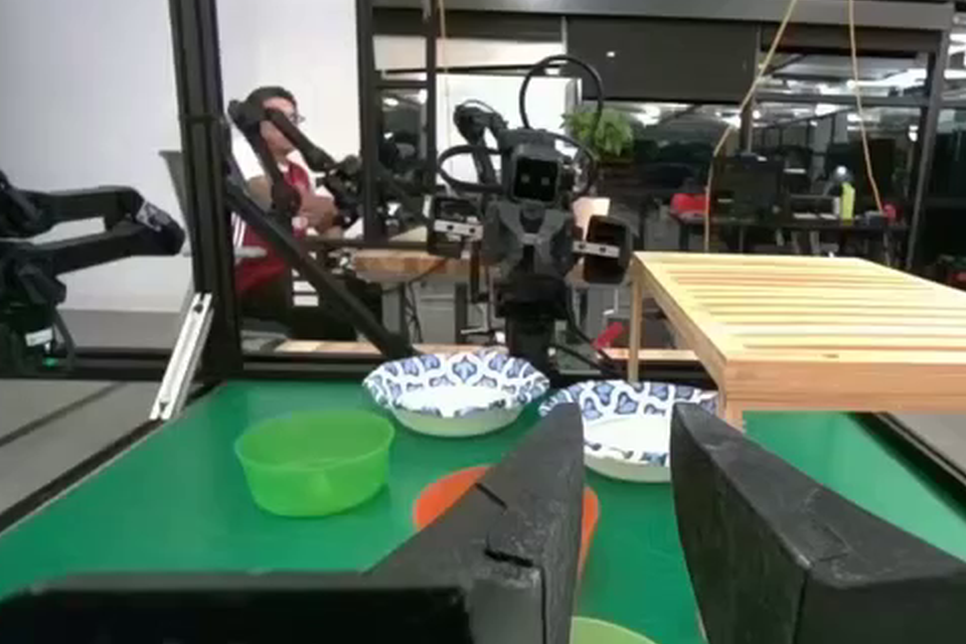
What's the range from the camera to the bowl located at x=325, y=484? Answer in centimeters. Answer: Roughly 42.7 centimeters.
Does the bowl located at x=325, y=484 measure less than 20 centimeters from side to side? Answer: Yes
